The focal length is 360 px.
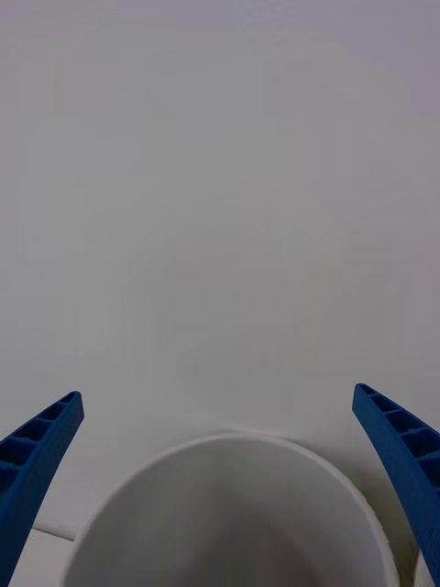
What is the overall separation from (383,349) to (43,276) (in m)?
0.286

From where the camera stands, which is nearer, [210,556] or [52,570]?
[210,556]

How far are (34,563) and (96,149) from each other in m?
0.536

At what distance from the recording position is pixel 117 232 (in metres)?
0.287

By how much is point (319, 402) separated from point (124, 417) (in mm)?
189

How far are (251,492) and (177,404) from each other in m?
0.103

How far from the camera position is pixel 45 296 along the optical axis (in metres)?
0.328

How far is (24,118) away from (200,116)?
0.152 metres

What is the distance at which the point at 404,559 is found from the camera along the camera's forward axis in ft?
0.982

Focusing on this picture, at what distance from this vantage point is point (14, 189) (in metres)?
0.309

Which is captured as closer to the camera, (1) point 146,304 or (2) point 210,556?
(1) point 146,304

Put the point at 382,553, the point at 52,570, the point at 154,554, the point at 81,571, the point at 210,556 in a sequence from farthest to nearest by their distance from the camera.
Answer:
the point at 52,570
the point at 210,556
the point at 154,554
the point at 81,571
the point at 382,553

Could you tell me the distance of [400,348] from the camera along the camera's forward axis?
0.782 feet

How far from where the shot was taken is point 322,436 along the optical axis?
0.281m

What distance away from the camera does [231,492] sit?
12.72 inches

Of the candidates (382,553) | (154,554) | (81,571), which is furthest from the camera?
(154,554)

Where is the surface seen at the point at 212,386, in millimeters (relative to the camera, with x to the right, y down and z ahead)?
(-3, 75, 298)

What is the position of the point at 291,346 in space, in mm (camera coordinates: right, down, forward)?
(56, 37, 265)

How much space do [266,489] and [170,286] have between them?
0.640 feet

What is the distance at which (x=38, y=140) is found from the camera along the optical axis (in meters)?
0.288

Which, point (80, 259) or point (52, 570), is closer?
point (80, 259)

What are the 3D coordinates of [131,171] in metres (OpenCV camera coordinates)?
(-0.063, -0.093, 0.269)

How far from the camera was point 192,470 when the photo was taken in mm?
315
